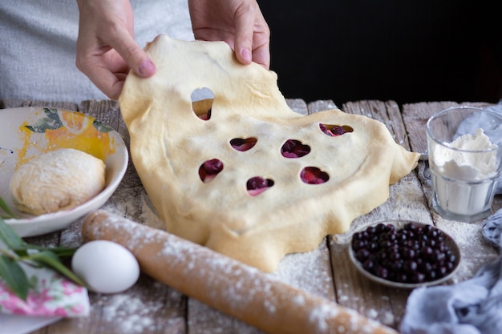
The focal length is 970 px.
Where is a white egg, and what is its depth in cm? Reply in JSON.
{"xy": [105, 267], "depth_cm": 79.8}
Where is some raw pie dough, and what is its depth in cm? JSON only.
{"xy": [266, 124], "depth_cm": 97.1}
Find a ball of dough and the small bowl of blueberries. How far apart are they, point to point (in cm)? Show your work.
Ball of dough: at (57, 181), depth ≈ 87.4 cm
Small bowl of blueberries: at (404, 254), depth ≈ 81.8 cm
Difference across the image ≈ 31.1 cm
Depth difference = 87.4 - 81.8 = 5.6 cm
Total distance = √(difference across the image² + depth difference²) = √(31.1² + 5.6²) = 31.6 cm
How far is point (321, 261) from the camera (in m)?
0.854
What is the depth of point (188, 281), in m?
0.790
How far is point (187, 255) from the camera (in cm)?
80.0
